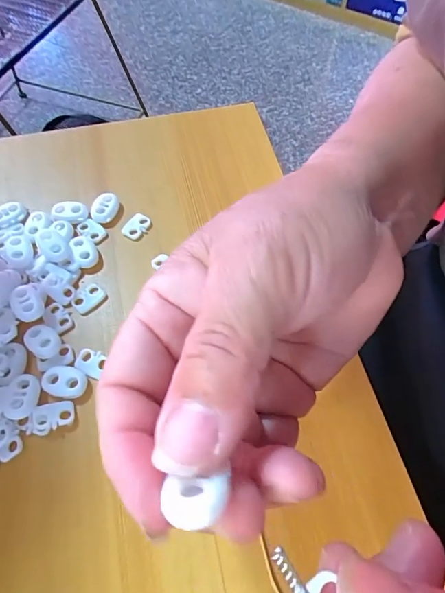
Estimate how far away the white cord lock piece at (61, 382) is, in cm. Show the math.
Opposite edges: (40, 382), (87, 382)
True size ≈ 2.3 cm
Size in the image = 87 − 40 = 47 px
Focal length ≈ 400 px
Depth = focal length × true size / size in the image = 400 × 2.3 / 47 = 19.6 cm
